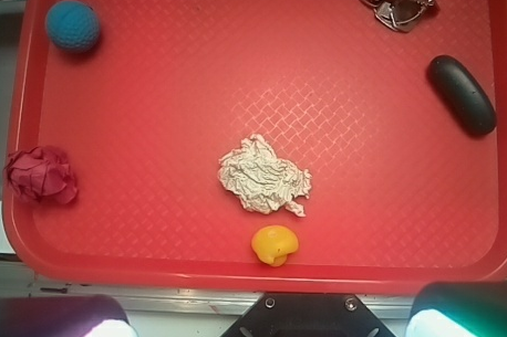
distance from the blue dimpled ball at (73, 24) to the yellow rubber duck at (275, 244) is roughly 23.1 centimeters
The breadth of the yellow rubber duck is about 3.1 centimeters.
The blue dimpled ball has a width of 4.1 centimeters.
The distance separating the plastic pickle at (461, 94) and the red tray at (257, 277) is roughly 20.9 centimeters.
